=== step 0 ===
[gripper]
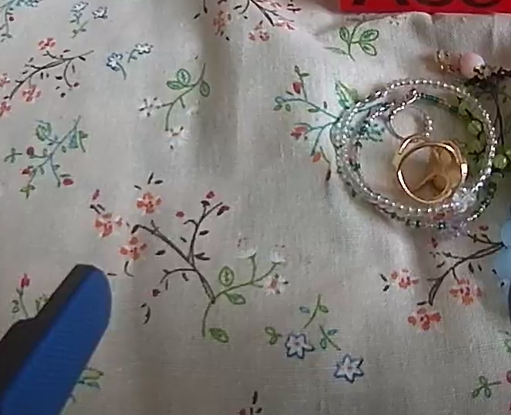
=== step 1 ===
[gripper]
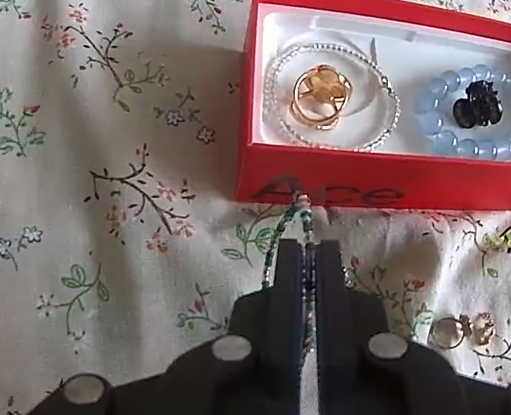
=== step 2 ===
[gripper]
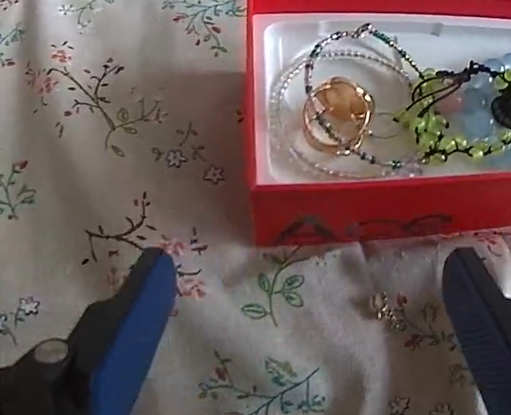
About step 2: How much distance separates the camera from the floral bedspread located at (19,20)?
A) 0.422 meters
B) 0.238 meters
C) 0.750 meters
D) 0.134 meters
B
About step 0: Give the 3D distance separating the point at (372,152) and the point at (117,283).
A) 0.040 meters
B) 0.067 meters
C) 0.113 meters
C
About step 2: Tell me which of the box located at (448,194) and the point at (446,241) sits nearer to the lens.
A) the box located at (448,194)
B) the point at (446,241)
A
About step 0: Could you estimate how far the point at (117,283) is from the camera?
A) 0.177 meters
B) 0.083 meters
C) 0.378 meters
A
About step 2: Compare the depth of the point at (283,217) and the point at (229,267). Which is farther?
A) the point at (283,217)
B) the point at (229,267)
B
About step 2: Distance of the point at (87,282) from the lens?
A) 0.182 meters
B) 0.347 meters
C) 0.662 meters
A
